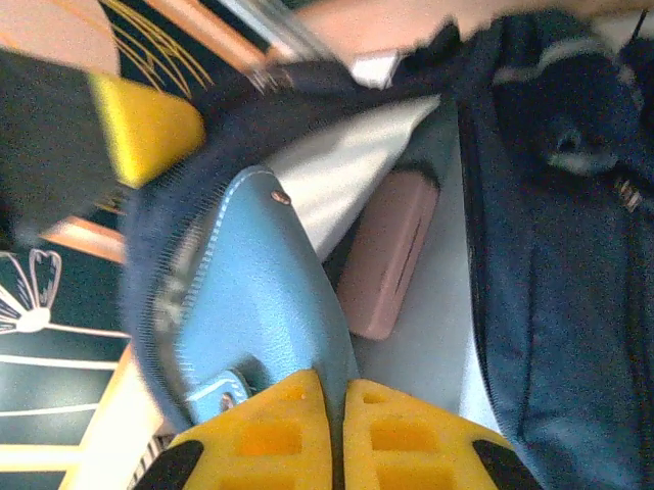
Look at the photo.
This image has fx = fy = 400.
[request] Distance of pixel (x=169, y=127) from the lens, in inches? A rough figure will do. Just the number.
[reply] 6
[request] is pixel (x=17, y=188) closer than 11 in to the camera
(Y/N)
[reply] Y
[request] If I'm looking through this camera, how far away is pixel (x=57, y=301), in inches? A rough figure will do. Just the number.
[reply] 23
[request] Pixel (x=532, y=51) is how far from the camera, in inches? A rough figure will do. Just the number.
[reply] 11
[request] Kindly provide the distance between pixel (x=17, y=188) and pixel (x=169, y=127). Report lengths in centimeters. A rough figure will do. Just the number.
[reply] 5
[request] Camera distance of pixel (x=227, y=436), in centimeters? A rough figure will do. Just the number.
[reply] 7
